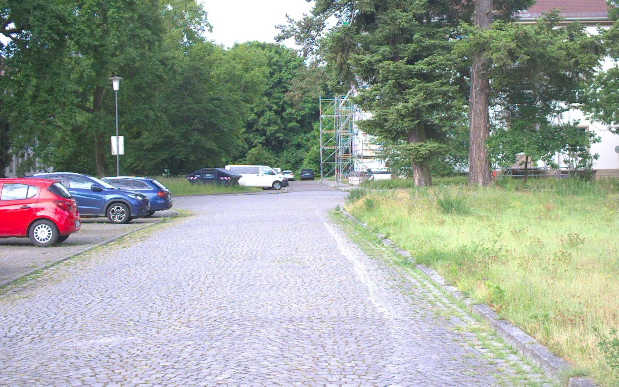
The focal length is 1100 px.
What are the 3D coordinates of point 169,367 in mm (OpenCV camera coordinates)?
(-1081, 1382, 8657)

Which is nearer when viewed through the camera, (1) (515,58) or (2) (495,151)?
(1) (515,58)

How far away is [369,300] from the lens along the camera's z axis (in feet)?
43.0

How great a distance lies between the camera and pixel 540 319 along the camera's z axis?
10344mm

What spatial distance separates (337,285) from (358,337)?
436cm

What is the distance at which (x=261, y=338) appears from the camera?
10.2m

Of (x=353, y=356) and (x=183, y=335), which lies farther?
(x=183, y=335)

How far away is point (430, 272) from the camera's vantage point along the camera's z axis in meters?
16.3

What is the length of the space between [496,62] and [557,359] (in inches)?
1487

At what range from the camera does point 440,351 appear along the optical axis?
9.67m

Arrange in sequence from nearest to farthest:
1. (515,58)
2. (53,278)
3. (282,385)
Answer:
(282,385)
(53,278)
(515,58)

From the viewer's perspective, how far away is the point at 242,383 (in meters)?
8.01

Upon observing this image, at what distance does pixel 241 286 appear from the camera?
14595 millimetres

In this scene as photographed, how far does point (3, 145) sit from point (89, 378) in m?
66.4

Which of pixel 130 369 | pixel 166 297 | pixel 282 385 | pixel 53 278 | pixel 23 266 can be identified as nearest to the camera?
pixel 282 385

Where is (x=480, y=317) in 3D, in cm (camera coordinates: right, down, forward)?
(182, 134, 1164)

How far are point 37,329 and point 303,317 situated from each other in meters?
2.77

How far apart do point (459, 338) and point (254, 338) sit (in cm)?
196

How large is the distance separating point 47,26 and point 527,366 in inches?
1798

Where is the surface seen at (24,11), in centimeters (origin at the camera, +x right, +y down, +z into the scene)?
(-1340, -839, 5242)

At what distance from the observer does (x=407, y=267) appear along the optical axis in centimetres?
1764

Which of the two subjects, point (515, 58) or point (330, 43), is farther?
point (330, 43)

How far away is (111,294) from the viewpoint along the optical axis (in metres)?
14.1
